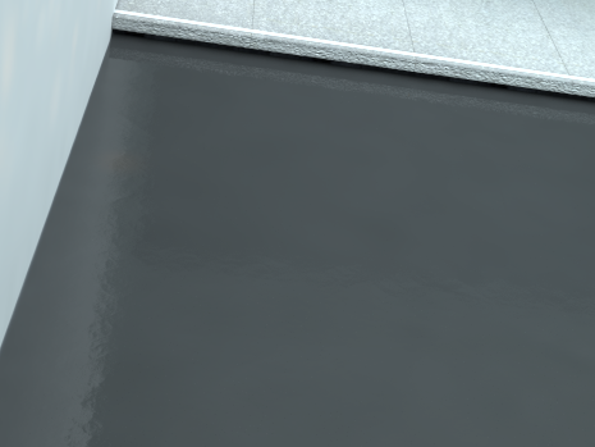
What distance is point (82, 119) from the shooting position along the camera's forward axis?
2593mm

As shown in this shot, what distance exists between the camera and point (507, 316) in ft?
7.18

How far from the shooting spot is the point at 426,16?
10.8 feet

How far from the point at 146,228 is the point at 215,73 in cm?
74

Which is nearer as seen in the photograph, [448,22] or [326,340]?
[326,340]

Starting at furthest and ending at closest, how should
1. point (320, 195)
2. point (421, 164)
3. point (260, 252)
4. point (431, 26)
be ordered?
point (431, 26) > point (421, 164) > point (320, 195) > point (260, 252)

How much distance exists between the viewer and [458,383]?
2.00 m

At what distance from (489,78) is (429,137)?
1.24 ft

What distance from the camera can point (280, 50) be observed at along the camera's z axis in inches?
118

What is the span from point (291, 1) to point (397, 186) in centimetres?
91

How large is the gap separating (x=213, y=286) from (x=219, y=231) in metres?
0.19

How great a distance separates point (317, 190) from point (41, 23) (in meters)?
0.81

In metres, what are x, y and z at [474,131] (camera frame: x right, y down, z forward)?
(0.45, -0.23, 2.84)

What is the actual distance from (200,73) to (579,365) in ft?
4.19

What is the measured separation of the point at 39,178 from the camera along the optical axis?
6.83 ft

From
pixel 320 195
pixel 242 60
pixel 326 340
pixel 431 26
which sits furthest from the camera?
pixel 431 26

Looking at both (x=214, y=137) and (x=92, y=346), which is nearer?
(x=92, y=346)

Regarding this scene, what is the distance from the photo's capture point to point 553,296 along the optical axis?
2.27 meters

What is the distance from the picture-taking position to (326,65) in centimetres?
304

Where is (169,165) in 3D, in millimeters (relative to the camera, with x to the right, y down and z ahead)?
(-274, -126, 2482)

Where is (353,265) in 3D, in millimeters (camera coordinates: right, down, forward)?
(113, 83, 2262)

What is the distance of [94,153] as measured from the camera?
248cm

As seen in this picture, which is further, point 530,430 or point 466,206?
point 466,206
